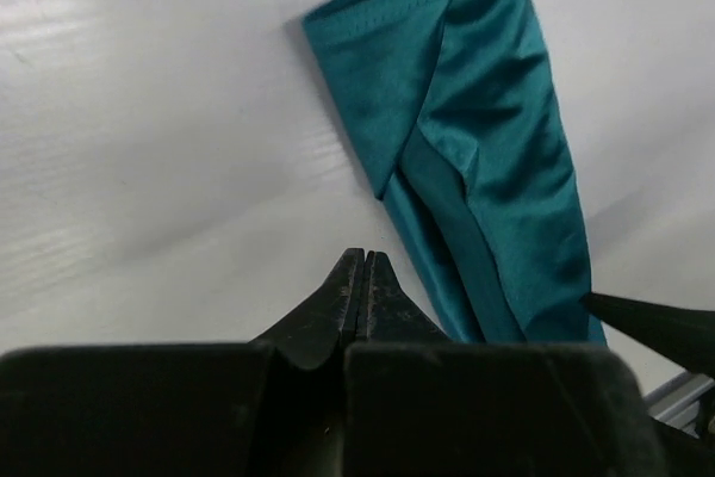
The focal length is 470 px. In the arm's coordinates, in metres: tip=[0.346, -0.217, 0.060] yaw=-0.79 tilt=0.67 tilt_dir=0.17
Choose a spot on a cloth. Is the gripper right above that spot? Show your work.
Cloth: at (433, 56)
Spot straight below the gripper: (321, 210)
Offset right in the picture ≈ 0.041 m
Offset up in the picture ≈ 0.059 m
Picture right, in the arm's axes = (cos(yaw), sin(yaw)) = (cos(-0.79), sin(-0.79)) = (0.704, -0.710)
Picture up, in the arm's axes = (-sin(yaw), cos(yaw)) = (0.710, 0.704)
Move = offset right × picture right + offset up × picture up = 0.041 × (0.704, -0.710) + 0.059 × (0.710, 0.704) = (0.071, 0.012) m
Goal = tip + move = (0.346, -0.217) + (0.071, 0.012) = (0.417, -0.205) m
Length of the move = √(0.071² + 0.012²) = 0.072 m
Lined up (within 0.02 m)? 0.072 ≥ 0.02, so no
